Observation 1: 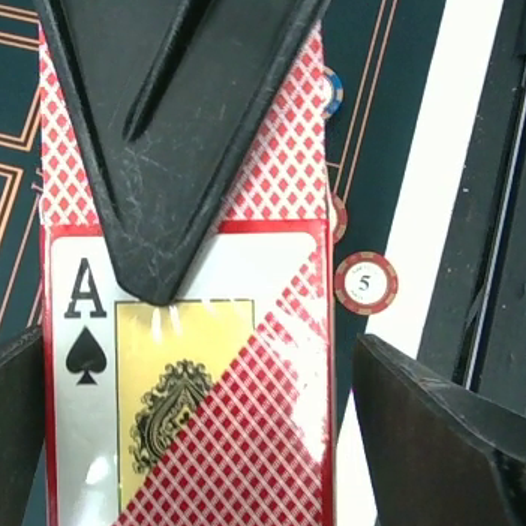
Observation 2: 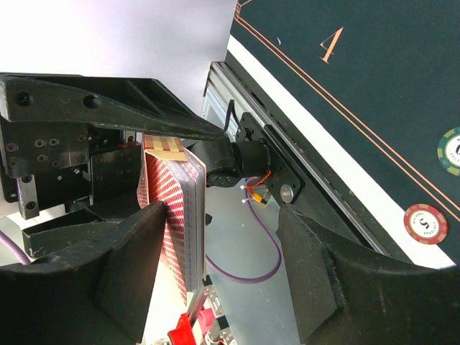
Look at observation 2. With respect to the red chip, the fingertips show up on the left side of the frame.
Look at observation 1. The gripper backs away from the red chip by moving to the left.
